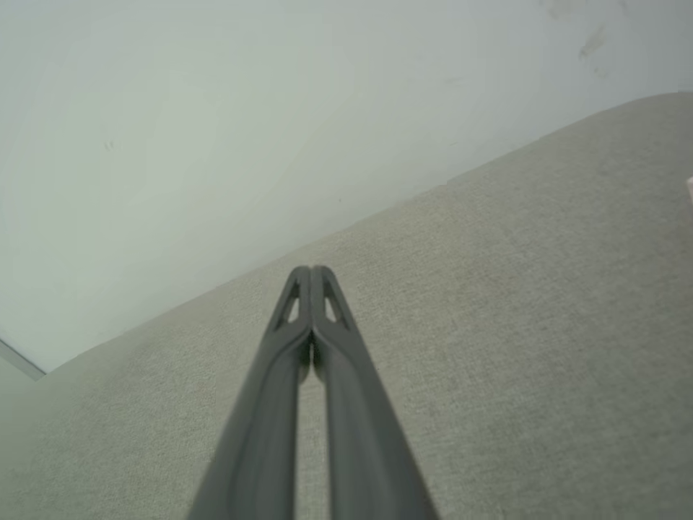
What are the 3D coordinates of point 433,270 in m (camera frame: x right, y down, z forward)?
(0.072, 0.008, 0.304)

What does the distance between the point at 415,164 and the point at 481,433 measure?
504 millimetres

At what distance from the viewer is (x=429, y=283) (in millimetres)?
293

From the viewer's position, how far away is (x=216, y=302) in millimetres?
458

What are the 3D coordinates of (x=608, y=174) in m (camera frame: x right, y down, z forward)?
(0.214, -0.070, 0.307)

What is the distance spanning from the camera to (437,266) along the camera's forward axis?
306 mm

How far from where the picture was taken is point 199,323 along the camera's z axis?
0.429 metres

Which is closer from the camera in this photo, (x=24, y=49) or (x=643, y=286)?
(x=643, y=286)

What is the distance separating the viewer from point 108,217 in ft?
2.126

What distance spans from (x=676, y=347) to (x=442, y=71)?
492 millimetres

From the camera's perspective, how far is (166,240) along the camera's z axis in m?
0.680

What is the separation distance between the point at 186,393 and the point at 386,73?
1.690 ft

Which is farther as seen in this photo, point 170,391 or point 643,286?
point 170,391

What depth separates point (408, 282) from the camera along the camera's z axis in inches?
12.03

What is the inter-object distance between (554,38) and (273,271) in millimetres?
528

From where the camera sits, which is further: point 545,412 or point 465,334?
point 465,334

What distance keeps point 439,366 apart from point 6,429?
0.635m

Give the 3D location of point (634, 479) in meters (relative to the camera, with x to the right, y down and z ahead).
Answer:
(0.118, 0.090, 0.152)

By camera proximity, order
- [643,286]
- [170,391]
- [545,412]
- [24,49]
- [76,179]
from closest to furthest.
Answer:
[545,412], [643,286], [170,391], [24,49], [76,179]

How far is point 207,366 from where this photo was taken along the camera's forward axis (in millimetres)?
339

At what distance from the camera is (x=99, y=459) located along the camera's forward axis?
29.6 cm

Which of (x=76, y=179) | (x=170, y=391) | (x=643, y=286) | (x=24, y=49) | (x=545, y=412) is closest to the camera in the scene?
(x=545, y=412)

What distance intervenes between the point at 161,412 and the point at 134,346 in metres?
0.212
